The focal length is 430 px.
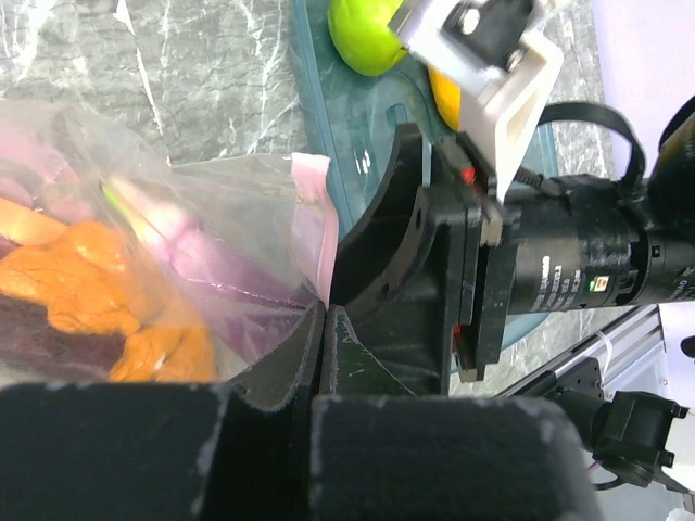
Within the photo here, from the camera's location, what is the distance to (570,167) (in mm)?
556

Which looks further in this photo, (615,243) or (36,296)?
(36,296)

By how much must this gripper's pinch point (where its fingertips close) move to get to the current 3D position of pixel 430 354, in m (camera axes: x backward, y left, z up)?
(-0.023, -0.040, -0.019)

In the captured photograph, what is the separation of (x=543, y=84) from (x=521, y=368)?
44.3 centimetres

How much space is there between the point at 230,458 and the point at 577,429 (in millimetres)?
540

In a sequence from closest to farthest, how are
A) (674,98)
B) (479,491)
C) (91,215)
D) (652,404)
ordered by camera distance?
(479,491) < (91,215) < (652,404) < (674,98)

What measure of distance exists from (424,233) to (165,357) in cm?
18.0

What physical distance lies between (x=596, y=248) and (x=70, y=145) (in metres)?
0.301

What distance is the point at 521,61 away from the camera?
13.7 centimetres

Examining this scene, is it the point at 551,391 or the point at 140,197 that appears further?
the point at 551,391

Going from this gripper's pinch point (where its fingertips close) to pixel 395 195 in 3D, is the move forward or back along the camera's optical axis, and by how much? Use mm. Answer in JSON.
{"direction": "forward", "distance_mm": 54}

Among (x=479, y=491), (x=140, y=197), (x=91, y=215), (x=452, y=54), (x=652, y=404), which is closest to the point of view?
(x=479, y=491)

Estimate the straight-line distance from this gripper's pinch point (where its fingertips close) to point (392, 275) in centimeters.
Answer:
2.9

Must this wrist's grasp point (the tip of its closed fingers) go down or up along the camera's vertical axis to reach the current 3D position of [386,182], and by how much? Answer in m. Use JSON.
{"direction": "up", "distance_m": 0.056}

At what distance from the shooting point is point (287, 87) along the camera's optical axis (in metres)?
0.356

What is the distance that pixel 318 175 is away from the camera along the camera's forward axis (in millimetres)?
191

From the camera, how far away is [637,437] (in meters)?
0.414

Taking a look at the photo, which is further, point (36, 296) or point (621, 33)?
point (621, 33)

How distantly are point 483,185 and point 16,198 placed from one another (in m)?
0.263

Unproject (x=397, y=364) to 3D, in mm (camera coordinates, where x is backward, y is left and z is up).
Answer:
(-178, -22, -42)

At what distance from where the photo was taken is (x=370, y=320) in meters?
0.166

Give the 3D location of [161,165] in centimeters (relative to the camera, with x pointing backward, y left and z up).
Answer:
(-30.1, 13.1, 7.0)

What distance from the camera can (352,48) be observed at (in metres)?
0.336

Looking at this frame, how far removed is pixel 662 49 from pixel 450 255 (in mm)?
647

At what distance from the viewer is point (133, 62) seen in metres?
0.297

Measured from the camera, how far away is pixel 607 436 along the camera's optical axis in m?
0.435

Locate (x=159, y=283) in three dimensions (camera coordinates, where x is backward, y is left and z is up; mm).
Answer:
(-258, 114, -12)
